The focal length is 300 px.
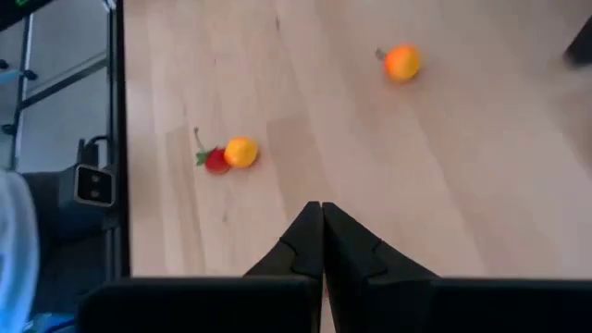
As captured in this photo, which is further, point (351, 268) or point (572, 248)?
point (572, 248)

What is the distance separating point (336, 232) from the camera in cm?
8.0

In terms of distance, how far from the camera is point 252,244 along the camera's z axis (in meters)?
0.287

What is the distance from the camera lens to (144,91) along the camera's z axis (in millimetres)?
398

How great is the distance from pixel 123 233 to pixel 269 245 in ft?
0.598

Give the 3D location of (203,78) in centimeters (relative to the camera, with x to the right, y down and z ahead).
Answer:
(-11.1, -10.7, 37.0)

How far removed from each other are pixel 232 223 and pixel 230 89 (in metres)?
0.156

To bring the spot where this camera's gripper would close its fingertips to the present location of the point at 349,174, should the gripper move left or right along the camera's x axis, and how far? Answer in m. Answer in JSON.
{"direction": "right", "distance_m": 0.040}

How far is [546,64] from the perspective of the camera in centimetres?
24.8

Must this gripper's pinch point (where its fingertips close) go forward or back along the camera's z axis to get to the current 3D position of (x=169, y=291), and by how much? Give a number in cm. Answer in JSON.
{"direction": "back", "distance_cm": 7.5}

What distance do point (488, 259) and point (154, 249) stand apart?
12.35 inches

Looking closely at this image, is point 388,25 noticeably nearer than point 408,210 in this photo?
No

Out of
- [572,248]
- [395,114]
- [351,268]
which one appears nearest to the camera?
[351,268]

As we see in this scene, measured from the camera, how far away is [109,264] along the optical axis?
0.332 metres

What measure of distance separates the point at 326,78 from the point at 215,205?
0.176 meters

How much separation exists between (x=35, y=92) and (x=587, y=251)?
251.0cm

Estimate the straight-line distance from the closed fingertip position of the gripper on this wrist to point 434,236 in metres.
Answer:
0.170

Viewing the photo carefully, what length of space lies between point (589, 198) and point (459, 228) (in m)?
0.089

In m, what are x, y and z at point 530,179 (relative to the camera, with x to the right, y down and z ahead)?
(0.182, 0.011, 0.229)

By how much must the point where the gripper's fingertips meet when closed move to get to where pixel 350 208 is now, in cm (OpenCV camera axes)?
(3.9, 2.0, 15.8)

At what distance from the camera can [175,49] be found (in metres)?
0.402

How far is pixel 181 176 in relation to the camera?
0.338 meters

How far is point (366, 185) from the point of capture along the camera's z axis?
268mm

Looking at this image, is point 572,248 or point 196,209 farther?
point 196,209

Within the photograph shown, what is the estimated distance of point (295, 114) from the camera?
31.3 cm

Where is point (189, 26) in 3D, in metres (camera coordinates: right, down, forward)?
(-0.143, -0.189, 0.406)

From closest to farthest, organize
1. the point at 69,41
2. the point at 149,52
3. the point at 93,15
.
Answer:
the point at 149,52 < the point at 93,15 < the point at 69,41
